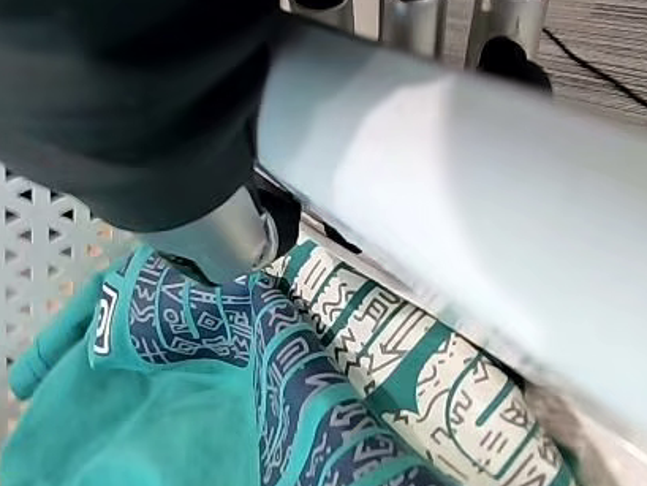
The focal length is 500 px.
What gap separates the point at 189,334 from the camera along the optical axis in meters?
0.20

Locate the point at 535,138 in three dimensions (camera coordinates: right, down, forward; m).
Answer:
(0.029, -0.014, 0.066)

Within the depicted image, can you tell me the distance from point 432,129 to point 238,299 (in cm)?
12.3

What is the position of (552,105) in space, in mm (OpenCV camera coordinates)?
(32, -20, 68)

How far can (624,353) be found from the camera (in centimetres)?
5.8

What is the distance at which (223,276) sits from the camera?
0.10 metres

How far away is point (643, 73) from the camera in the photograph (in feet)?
1.89

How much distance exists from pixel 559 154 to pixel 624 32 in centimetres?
69.6

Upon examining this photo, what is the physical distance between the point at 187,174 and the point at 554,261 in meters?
0.05

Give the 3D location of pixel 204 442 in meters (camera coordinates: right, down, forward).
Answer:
(-0.039, 0.066, 0.174)

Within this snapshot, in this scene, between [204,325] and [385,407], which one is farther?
[204,325]

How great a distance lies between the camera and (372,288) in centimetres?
14.1

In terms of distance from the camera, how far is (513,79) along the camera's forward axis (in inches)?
4.30

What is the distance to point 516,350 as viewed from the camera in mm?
68

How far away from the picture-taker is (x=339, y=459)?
0.402ft

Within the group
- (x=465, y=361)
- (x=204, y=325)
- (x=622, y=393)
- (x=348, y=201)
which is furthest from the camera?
(x=204, y=325)

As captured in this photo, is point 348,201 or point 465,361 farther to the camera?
point 465,361

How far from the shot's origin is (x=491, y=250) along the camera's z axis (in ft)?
0.22

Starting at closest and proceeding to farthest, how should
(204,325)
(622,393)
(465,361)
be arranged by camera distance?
1. (622,393)
2. (465,361)
3. (204,325)

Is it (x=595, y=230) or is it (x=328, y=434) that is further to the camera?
(x=328, y=434)

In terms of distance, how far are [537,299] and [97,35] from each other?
0.194 ft

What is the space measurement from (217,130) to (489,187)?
38 millimetres
